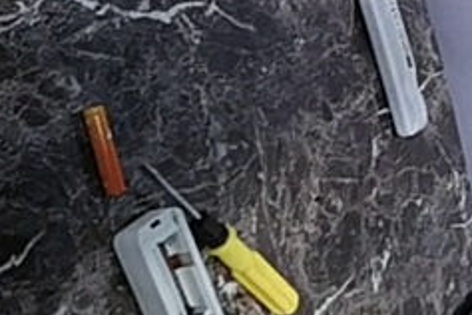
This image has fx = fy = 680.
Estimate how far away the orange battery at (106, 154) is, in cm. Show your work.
Real size ≈ 4.5 cm
Edge pixels: (92, 106), (118, 196)
Size in pixels = √((118 - 92)² + (196 - 106)²) = 94 px
Distance = focal length · real size / size in pixels = 680 · 4.5 / 94 = 32.6 cm
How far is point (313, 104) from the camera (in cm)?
48.3
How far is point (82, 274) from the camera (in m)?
0.316
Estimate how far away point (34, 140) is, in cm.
30.1
